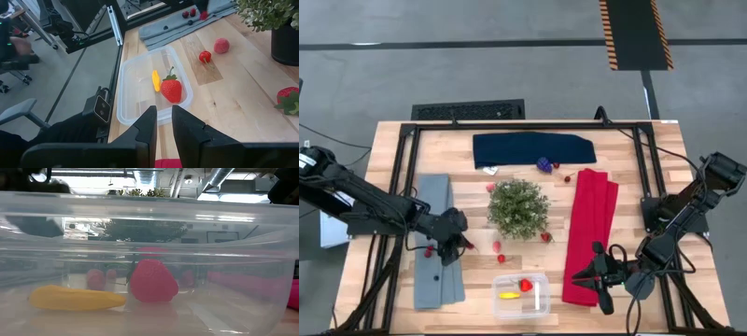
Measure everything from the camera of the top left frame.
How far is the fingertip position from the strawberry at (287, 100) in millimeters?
187 mm
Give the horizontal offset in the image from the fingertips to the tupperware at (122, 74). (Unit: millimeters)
left by 67 mm
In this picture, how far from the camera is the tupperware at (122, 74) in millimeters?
312 mm
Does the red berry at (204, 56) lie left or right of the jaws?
right
